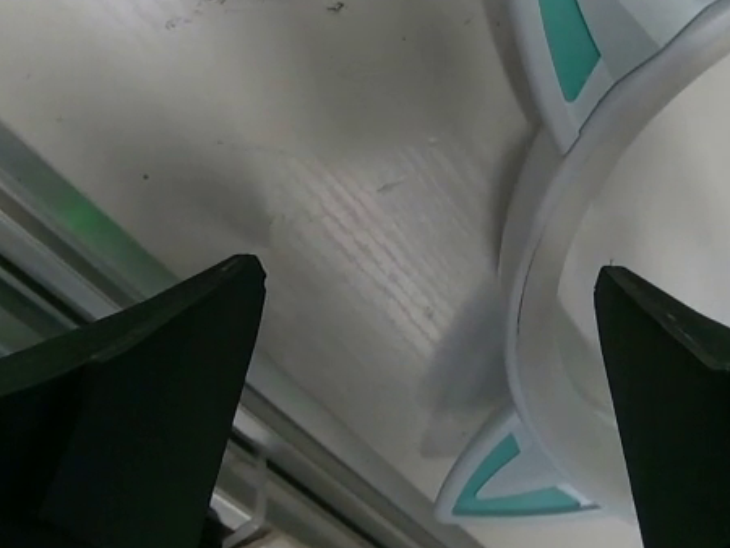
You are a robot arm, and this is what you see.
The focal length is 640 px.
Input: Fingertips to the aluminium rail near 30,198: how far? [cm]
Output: 9.2
